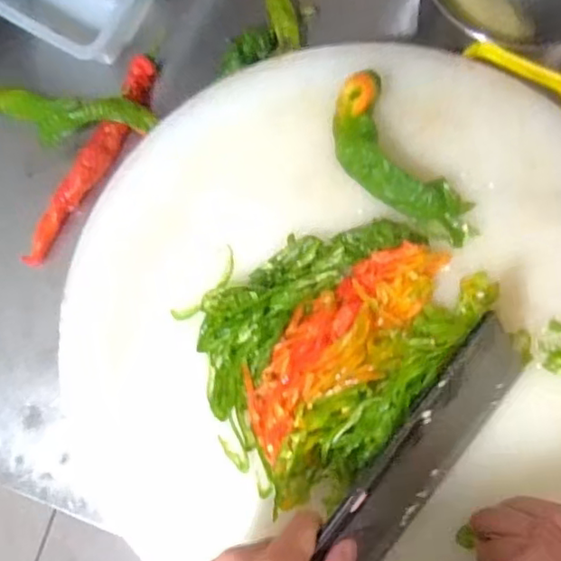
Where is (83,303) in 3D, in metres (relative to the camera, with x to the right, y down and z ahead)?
(-0.143, 0.019, 0.440)

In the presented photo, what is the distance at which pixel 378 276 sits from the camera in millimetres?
408

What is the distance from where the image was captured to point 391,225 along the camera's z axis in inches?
16.59

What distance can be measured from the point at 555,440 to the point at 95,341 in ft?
1.084

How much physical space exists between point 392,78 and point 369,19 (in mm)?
219

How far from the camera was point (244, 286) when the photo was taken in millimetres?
416

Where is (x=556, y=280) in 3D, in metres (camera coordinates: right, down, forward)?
(0.186, 0.003, 0.406)

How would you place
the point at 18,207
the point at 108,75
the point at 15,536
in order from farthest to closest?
the point at 15,536 > the point at 108,75 > the point at 18,207

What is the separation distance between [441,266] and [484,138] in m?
0.094

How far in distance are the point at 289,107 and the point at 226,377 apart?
195 mm

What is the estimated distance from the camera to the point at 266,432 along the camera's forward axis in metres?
0.401

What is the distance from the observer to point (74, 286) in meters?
0.442

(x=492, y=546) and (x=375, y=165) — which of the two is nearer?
(x=492, y=546)

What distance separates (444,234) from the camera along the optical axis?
0.417 metres

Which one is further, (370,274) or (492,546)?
(370,274)

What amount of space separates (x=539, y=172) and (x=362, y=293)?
0.146 metres

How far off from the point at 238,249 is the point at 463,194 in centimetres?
16.1

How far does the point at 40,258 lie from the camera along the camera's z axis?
566mm

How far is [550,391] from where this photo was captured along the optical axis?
397 mm

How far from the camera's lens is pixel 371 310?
401mm

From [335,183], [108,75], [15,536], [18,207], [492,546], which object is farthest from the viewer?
[15,536]

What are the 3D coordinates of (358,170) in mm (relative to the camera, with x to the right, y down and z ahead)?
(54, -72, 425)

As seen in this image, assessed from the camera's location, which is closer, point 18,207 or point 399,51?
point 399,51
